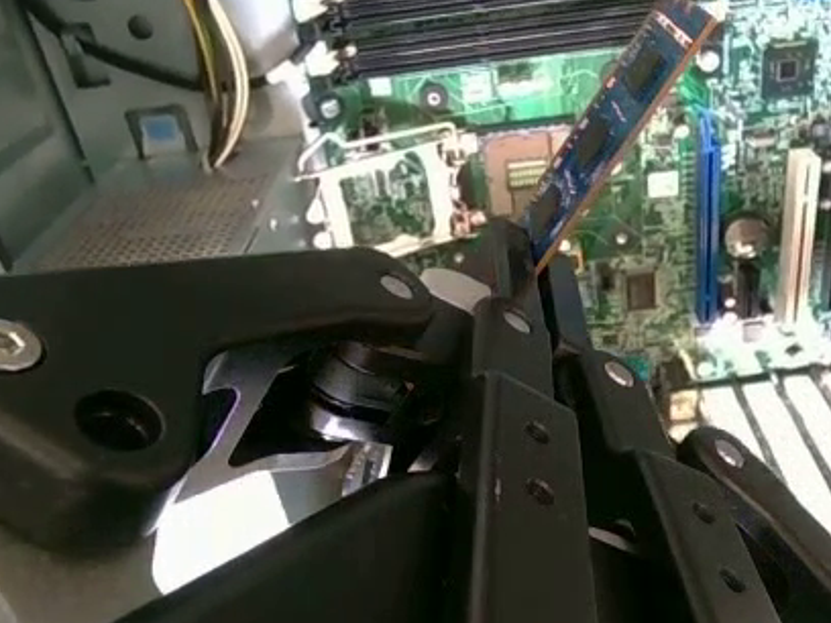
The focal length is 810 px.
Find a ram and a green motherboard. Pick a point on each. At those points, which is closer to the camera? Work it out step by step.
Ram: pixel (622, 121), depth ≈ 14.4 cm
Green motherboard: pixel (652, 302), depth ≈ 38.7 cm
Comparison: 14.4 < 38.7
Answer: ram
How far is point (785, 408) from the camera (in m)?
0.394
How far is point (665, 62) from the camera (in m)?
0.138
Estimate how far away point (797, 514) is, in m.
0.109
